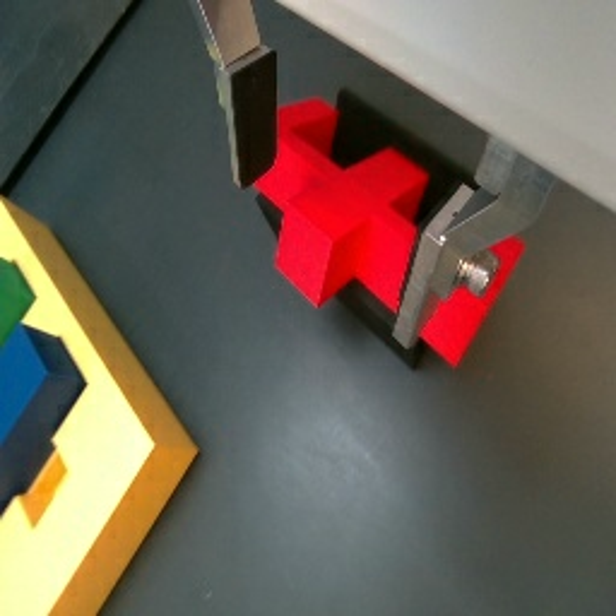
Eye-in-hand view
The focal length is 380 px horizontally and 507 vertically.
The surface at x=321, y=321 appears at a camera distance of 262 millimetres.
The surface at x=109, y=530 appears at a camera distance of 218 millimetres.
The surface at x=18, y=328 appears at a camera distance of 225 millimetres.
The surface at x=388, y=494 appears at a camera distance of 225 millimetres.
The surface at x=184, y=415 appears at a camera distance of 273 millimetres.
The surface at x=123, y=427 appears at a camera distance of 222 millimetres.
